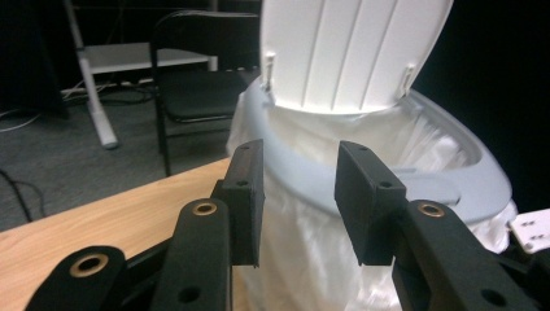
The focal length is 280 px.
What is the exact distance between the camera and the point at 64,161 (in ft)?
4.281

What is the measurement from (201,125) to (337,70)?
4.822ft

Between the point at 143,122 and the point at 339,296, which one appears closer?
the point at 339,296

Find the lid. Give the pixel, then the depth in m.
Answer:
(350, 52), 0.260 m

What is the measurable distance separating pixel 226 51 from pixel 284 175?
819 mm

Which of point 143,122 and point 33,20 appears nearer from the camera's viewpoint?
point 33,20

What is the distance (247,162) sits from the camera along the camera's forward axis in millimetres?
92

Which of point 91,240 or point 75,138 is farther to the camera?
point 75,138

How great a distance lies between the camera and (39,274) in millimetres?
336

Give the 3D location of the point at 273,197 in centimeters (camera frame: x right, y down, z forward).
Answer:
(-0.1, 2.6, 17.5)

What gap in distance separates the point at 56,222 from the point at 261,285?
33.5 cm

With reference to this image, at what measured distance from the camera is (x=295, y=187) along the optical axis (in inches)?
6.33

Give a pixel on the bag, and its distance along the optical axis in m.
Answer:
(305, 258), 0.163 m

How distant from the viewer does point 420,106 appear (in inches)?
11.10

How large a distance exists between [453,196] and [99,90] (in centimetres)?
206.2

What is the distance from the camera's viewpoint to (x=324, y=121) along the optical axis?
1.011ft

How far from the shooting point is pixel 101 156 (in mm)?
1363

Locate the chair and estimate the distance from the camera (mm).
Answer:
(195, 83), 1169 mm

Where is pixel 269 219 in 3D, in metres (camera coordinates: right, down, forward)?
(-0.004, 0.041, 0.181)

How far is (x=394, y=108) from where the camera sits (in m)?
0.301
